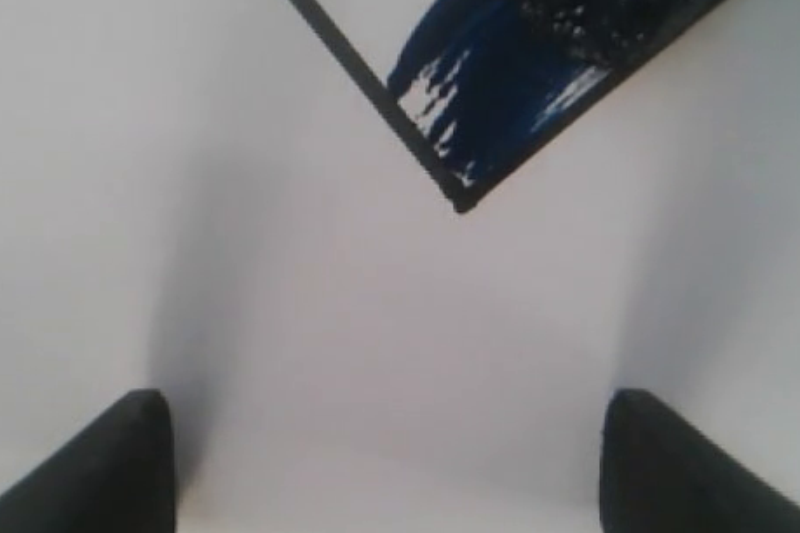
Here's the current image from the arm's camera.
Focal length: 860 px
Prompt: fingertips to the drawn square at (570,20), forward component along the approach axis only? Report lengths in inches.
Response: Approximately 0.7 inches.

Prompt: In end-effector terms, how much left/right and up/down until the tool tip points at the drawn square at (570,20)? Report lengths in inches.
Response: Move the gripper 1.0 inches to the right and 2.2 inches up.

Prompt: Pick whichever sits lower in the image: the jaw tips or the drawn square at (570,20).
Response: The jaw tips are lower in the image.

